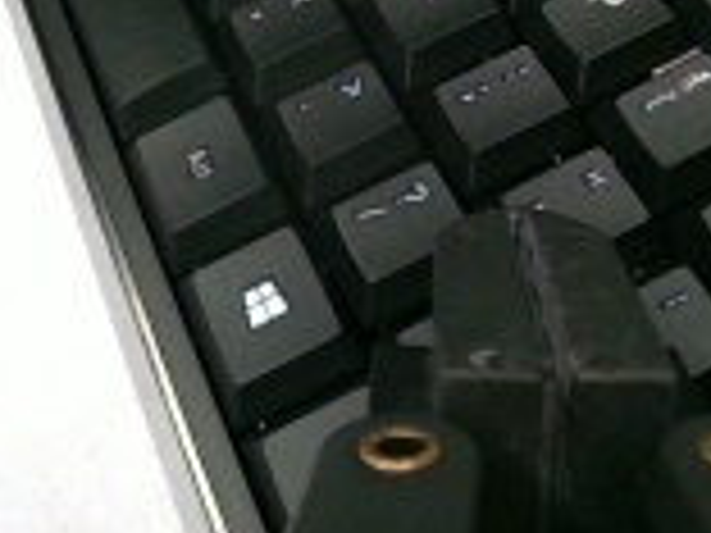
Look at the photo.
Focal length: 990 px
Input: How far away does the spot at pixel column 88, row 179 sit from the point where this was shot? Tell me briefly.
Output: The spot at pixel column 88, row 179 sits about 143 millimeters away.
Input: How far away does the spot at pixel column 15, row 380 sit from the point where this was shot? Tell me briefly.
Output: The spot at pixel column 15, row 380 sits about 144 millimeters away.
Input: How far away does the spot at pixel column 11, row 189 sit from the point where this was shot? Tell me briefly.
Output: The spot at pixel column 11, row 189 sits about 161 millimeters away.
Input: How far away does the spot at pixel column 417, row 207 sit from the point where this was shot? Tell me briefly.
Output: The spot at pixel column 417, row 207 sits about 124 millimeters away.
